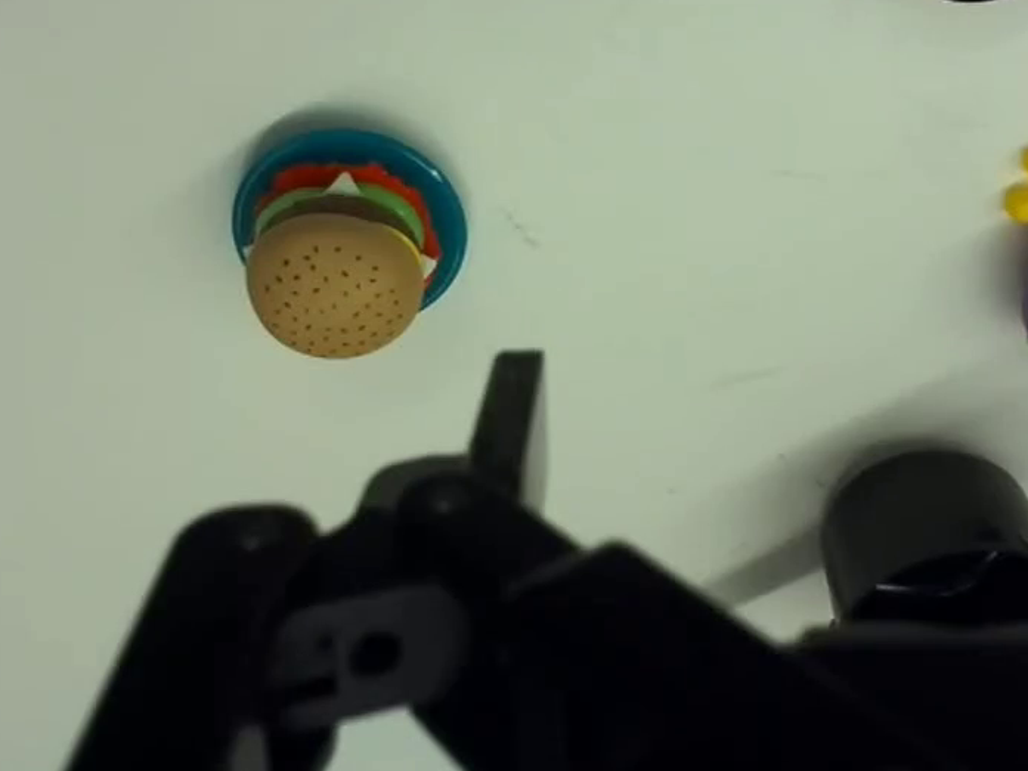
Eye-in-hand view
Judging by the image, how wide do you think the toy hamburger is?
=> 9.4 cm
